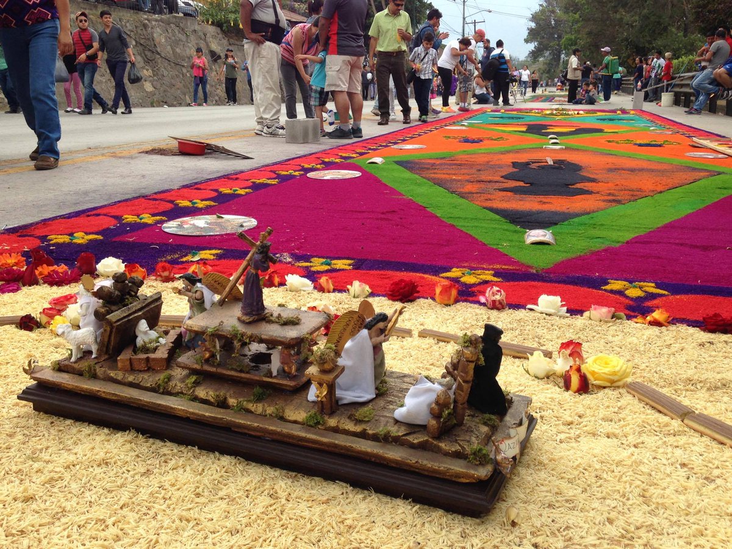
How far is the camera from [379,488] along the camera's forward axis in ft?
4.75

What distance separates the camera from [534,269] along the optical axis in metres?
3.17

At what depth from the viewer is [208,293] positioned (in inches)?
71.0

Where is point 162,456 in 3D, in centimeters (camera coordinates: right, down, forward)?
(-52, 47, 161)

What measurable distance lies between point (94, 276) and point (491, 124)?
32.3 feet

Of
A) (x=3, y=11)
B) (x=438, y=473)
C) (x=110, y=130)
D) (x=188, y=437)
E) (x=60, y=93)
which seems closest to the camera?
(x=438, y=473)

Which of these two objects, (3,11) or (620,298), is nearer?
(620,298)

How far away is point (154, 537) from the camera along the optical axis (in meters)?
1.34

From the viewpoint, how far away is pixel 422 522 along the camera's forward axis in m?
1.37

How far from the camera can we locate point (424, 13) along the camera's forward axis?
125ft

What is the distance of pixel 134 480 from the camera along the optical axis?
1.52m

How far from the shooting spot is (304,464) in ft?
4.92

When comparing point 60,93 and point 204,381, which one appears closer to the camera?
point 204,381

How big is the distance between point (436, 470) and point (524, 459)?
33 centimetres

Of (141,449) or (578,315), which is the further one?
(578,315)

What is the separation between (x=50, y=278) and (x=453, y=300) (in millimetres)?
1839

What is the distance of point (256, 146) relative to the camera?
7812mm

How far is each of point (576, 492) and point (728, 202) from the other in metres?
3.94

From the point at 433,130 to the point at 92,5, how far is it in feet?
43.2

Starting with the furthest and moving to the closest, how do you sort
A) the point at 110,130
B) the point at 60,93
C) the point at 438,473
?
the point at 60,93 > the point at 110,130 > the point at 438,473

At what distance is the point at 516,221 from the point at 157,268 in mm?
2364

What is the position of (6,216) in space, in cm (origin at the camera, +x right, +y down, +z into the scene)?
(-229, -37, 401)

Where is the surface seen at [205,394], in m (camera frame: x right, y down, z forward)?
(-0.41, 0.31, 1.62)
